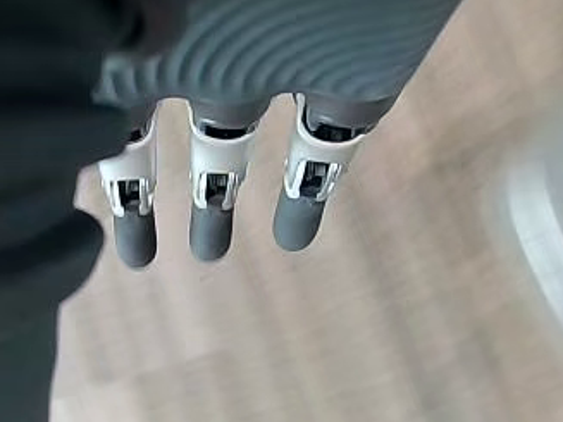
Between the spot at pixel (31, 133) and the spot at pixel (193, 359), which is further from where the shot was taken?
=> The spot at pixel (193, 359).
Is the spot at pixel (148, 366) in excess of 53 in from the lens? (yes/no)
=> No.
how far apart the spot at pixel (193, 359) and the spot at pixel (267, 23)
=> 24.9 in.
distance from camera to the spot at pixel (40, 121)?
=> 1.9 in.
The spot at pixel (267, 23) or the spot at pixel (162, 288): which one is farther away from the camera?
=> The spot at pixel (162, 288).
